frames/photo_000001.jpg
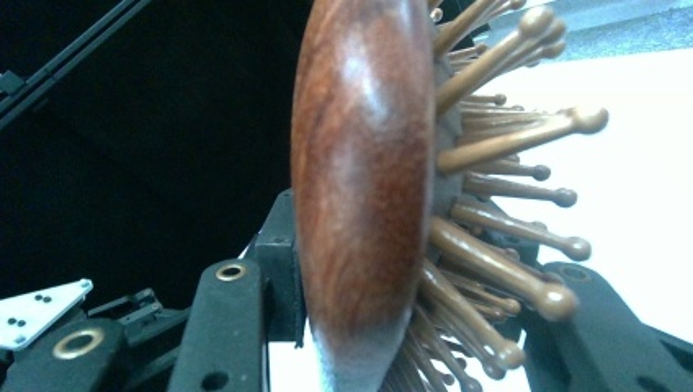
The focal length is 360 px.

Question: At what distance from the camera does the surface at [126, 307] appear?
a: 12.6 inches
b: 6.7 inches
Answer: a: 12.6 inches

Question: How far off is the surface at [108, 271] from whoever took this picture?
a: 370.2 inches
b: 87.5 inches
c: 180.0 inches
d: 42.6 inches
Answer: d: 42.6 inches

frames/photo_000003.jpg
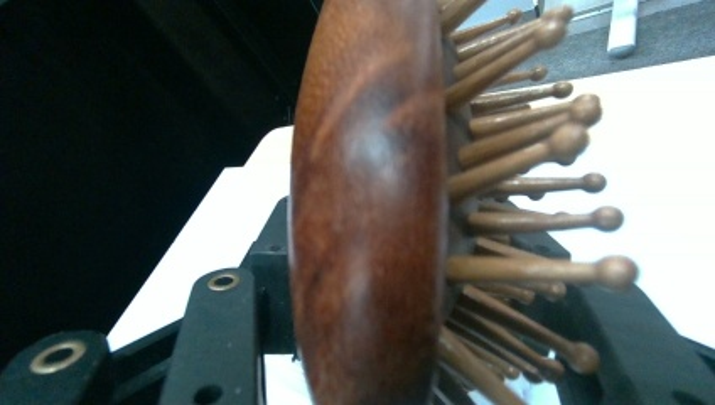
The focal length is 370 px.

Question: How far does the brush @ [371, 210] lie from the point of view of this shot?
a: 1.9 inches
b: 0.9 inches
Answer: a: 1.9 inches

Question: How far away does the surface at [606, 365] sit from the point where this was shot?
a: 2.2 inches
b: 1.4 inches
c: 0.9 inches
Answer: a: 2.2 inches

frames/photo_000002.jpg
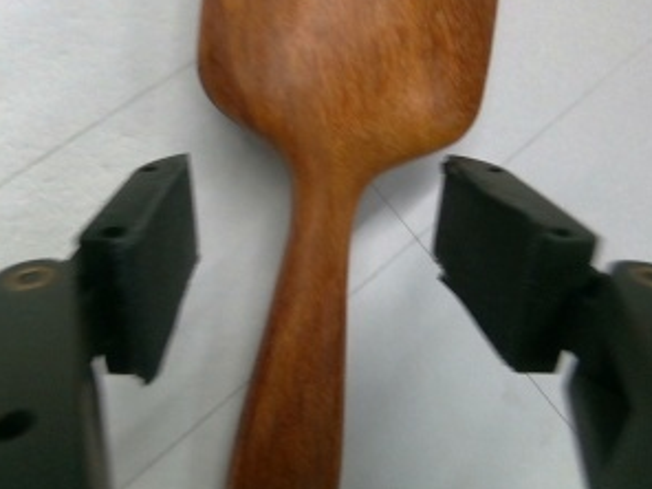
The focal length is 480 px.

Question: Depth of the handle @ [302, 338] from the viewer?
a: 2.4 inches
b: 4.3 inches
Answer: b: 4.3 inches

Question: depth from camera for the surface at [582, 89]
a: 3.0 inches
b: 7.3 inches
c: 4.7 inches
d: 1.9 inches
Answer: b: 7.3 inches

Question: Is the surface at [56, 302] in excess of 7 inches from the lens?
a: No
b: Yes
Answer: a: No

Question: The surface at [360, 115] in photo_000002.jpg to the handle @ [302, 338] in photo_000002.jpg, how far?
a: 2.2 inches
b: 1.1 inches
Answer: a: 2.2 inches

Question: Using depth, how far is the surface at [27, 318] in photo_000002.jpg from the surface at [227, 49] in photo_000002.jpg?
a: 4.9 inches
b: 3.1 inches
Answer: b: 3.1 inches

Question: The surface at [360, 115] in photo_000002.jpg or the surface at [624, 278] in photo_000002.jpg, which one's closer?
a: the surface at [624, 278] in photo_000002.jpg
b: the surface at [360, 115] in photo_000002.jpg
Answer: a: the surface at [624, 278] in photo_000002.jpg

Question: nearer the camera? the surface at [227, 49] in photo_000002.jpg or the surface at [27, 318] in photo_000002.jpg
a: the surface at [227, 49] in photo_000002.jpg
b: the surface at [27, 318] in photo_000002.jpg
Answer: b: the surface at [27, 318] in photo_000002.jpg

